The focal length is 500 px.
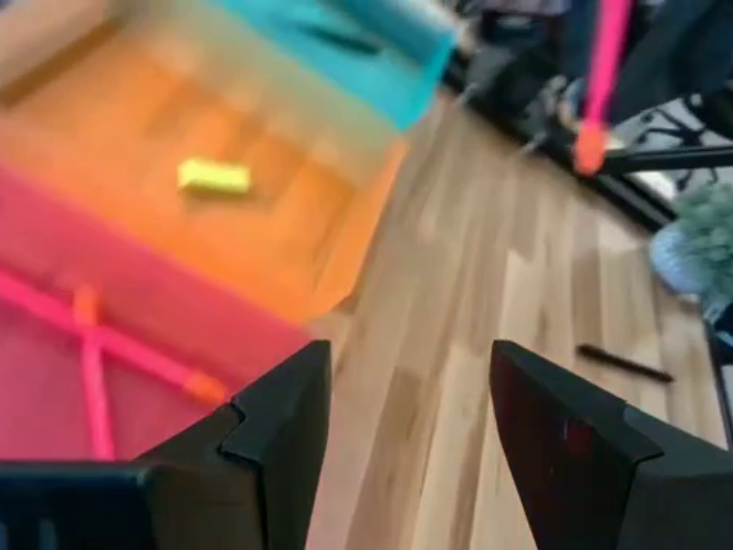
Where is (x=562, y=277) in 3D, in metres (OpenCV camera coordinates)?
(0.214, 0.002, 0.535)

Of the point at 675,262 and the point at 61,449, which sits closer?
the point at 61,449

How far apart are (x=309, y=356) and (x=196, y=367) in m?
0.233

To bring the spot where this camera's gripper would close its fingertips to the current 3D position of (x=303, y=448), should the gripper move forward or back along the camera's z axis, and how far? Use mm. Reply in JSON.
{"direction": "back", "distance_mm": 31}

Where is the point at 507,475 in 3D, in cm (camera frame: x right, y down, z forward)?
(10.9, 15.5, 37.6)

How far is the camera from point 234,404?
0.074 m

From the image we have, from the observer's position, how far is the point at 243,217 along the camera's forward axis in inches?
14.73

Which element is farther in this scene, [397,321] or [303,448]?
[397,321]

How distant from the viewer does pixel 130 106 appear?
37.2 centimetres

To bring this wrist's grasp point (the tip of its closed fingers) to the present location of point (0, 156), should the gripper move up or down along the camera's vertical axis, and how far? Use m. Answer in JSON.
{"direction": "up", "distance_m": 0.085}

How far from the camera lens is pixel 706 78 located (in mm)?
241

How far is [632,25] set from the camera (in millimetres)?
257

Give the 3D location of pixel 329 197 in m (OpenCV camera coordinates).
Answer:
(-0.032, -0.066, 0.427)

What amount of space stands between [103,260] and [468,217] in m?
0.345

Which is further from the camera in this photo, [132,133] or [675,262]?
[675,262]

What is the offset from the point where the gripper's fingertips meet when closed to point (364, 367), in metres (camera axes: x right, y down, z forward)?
(-0.014, 0.048, 0.253)

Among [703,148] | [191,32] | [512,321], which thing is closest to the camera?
[191,32]

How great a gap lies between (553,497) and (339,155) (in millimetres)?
392

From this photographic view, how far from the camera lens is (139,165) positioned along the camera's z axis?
35.1 centimetres

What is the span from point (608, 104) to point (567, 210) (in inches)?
13.72

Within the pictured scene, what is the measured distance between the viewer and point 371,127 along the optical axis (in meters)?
0.411

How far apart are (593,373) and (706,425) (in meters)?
0.168

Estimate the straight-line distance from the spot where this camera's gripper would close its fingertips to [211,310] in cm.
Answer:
19.9

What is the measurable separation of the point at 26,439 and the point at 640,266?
0.652 meters

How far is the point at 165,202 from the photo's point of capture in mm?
346

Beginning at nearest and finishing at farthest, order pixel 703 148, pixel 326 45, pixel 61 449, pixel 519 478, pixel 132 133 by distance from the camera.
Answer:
pixel 519 478 → pixel 61 449 → pixel 132 133 → pixel 326 45 → pixel 703 148

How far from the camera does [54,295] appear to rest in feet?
0.936
